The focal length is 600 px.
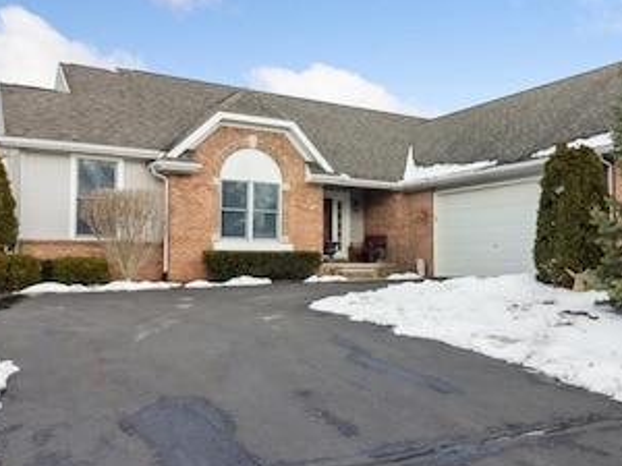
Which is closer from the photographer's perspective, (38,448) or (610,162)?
(38,448)

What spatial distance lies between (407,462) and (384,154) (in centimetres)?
1789

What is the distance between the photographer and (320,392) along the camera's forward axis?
538cm

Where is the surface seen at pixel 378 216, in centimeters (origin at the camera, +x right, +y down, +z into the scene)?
(243, -57, 2063)

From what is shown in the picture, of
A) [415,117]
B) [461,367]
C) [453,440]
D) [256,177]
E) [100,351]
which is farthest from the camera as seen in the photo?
[415,117]

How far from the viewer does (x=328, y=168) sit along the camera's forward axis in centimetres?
1818

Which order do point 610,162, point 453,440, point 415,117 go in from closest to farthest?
1. point 453,440
2. point 610,162
3. point 415,117

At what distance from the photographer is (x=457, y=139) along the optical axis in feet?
65.2

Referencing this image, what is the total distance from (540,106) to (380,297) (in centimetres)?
965

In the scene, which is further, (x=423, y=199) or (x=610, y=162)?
(x=423, y=199)

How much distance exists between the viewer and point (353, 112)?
23097 mm

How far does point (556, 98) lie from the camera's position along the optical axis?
55.3 feet

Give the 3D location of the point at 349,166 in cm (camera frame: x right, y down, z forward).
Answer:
(136, -217, 1965)

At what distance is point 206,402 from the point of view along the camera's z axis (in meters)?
5.20

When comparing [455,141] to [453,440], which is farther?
[455,141]

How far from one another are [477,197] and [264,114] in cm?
665

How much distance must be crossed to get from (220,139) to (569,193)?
9730 mm

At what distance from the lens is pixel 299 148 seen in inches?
710

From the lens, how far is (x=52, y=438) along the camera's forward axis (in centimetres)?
450

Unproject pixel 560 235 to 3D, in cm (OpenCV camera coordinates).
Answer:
(502, 4, 1133)

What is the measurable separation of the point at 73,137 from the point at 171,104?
3.80 meters

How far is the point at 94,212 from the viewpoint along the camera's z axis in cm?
1535

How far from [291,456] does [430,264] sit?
15120 millimetres
